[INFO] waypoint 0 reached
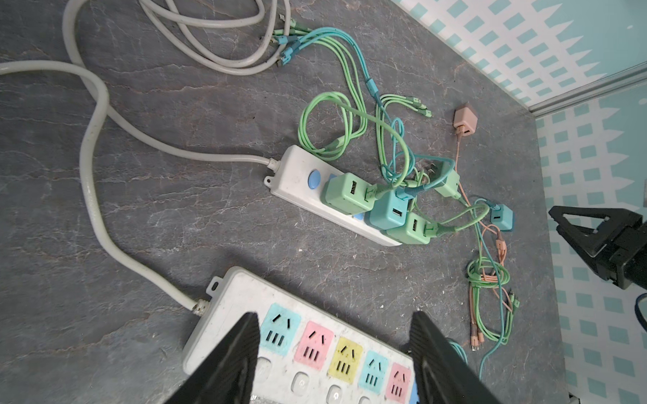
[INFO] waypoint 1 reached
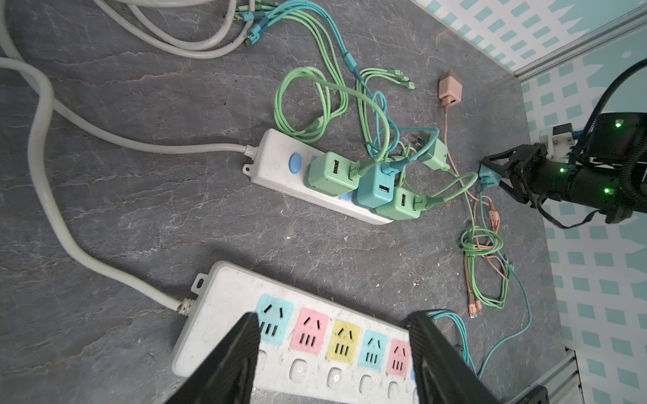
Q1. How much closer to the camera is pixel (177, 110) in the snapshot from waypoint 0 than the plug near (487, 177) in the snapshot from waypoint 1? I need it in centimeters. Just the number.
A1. 24.1

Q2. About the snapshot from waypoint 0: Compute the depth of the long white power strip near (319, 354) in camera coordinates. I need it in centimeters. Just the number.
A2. 24.6

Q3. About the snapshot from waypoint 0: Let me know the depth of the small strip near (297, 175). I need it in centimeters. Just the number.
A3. 25.6

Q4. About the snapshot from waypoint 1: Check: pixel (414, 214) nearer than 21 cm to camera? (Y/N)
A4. N

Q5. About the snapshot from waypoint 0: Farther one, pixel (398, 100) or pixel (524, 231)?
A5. pixel (524, 231)

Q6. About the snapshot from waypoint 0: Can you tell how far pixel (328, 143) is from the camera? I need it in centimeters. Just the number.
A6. 31.6

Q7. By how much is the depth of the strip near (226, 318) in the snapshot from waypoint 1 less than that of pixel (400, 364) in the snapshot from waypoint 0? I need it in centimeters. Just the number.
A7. 8.9

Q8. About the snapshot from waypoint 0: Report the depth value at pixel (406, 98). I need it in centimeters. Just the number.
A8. 39.6

